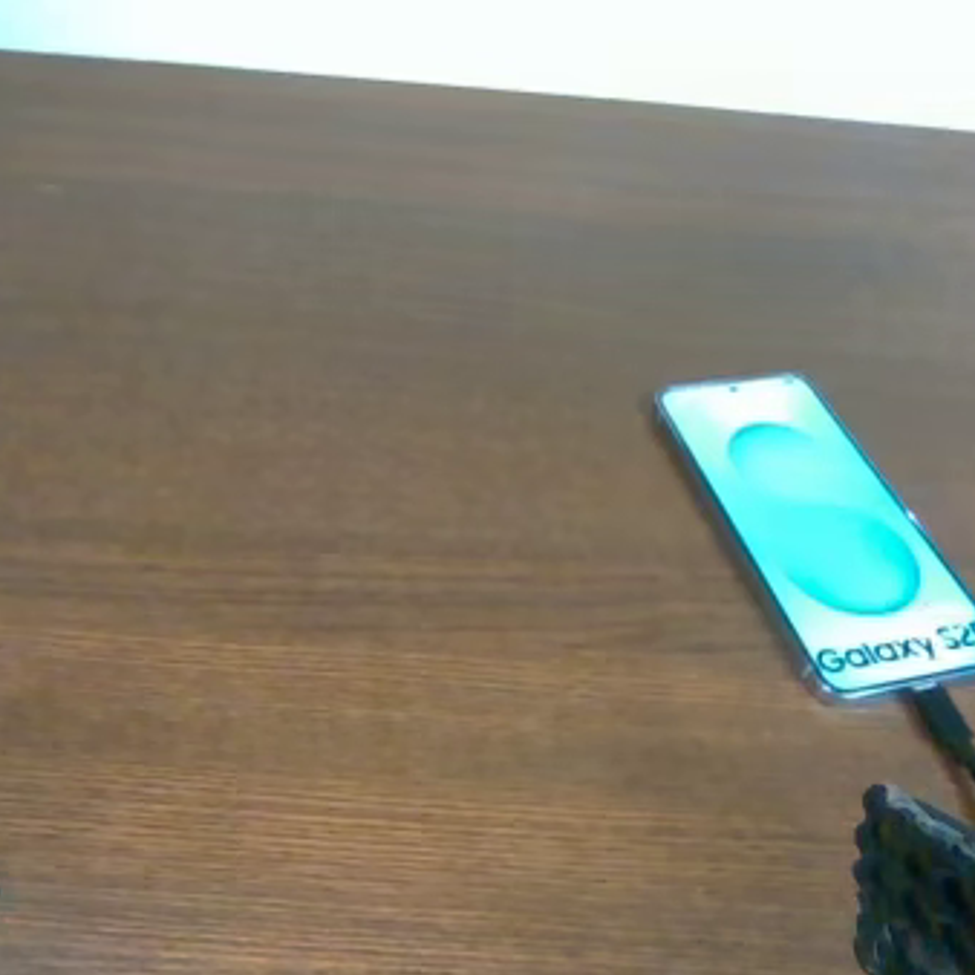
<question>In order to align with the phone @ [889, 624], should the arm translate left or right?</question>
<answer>right</answer>
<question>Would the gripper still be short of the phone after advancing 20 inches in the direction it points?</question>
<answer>no</answer>
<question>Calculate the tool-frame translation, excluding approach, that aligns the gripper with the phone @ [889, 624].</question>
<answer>right: 6.1 inches / down: 3.7 inches</answer>
